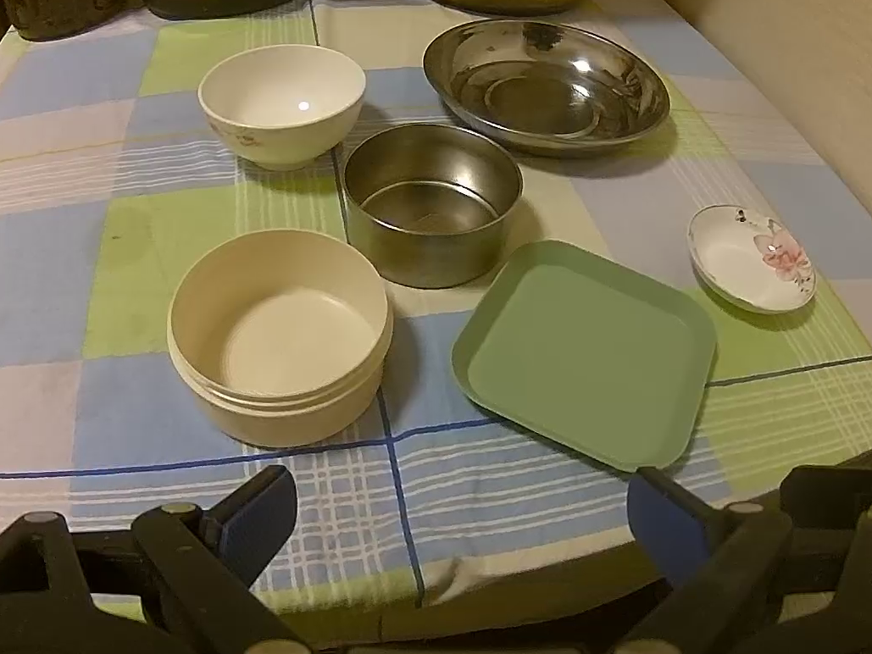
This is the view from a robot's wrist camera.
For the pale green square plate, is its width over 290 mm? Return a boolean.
False
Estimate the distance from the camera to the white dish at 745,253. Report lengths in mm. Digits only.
441
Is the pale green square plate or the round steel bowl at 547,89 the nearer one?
pale green square plate
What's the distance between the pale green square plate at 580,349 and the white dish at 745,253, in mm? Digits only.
174
